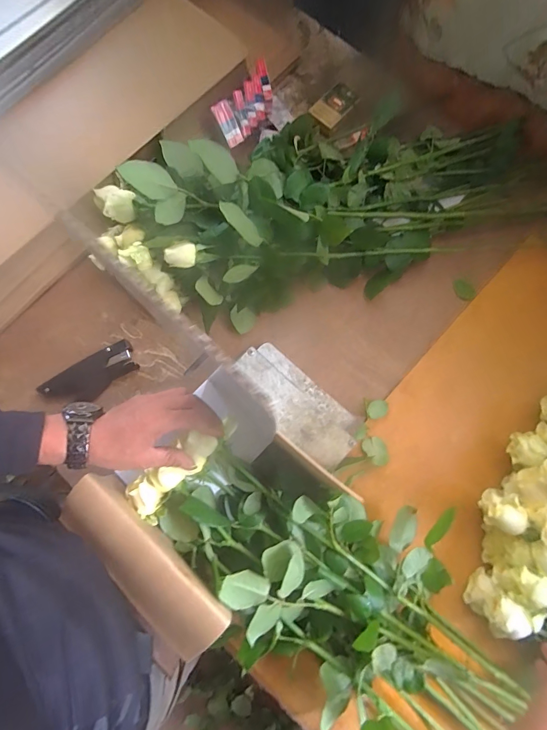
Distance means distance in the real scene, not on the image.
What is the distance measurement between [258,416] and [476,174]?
0.566m

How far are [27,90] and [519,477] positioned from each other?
98.7cm

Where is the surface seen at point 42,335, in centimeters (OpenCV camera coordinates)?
(-38.1, -4.8, 61.6)

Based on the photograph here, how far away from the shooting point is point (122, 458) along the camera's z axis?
398 mm

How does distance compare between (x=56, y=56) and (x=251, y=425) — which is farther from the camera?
(x=56, y=56)

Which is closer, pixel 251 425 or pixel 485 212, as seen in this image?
pixel 251 425

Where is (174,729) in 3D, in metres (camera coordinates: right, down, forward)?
(-0.296, 1.085, 1.110)

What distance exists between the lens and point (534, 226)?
63.1cm

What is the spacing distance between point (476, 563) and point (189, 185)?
0.689m

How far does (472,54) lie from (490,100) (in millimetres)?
85

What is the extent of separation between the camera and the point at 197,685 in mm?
1135

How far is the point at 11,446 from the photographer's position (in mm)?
373

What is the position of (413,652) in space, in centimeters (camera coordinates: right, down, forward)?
(17.2, 35.4, 45.9)

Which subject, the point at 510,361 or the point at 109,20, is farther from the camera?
the point at 109,20

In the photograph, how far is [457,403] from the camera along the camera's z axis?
1.950 ft

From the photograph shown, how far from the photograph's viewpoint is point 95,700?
291mm

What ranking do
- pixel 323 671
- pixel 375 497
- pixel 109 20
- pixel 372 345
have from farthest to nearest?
pixel 109 20, pixel 372 345, pixel 375 497, pixel 323 671

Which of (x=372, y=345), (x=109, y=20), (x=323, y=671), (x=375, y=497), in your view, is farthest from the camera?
(x=109, y=20)

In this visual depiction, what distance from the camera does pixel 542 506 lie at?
477mm

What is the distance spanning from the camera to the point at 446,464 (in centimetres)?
56.4

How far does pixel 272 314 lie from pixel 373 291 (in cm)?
16.6

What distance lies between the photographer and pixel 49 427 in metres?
0.381

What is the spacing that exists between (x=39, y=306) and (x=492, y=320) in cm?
75.8
